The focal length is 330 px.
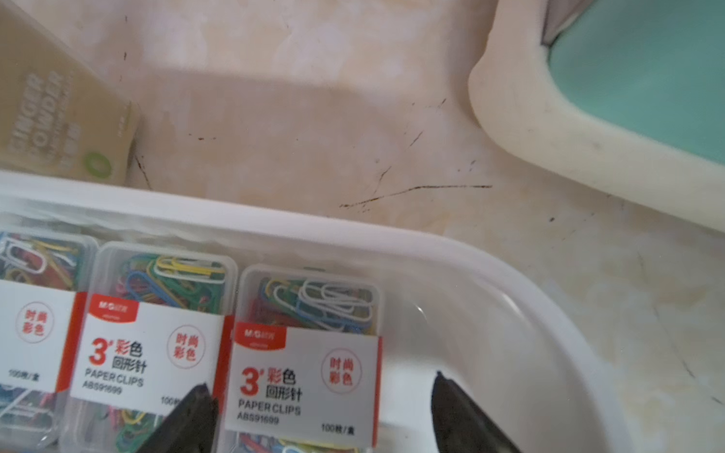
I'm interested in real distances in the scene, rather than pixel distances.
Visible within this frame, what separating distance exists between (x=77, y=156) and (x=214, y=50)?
7.7 cm

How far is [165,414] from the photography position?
0.098 meters

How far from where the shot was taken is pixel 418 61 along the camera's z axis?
15.7 centimetres

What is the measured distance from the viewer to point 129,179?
13.8cm

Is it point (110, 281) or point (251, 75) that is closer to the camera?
point (110, 281)

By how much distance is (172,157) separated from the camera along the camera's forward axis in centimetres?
14.2

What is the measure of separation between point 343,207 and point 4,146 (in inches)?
4.52

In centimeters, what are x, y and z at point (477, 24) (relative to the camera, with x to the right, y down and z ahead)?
(5.4, -9.1, 16.1)

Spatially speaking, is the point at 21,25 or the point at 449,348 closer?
the point at 21,25

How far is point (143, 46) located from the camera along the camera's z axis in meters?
0.146

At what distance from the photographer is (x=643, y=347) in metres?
0.147

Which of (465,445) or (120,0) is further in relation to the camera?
(120,0)

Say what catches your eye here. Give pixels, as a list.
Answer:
- end paper-clip case (311, 308)
- storage box (523, 298)

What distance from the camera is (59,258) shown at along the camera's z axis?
109mm

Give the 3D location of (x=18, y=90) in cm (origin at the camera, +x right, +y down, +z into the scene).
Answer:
(-10.1, -3.7, 8.3)

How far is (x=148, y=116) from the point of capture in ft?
0.467

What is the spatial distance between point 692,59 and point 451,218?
0.261 ft
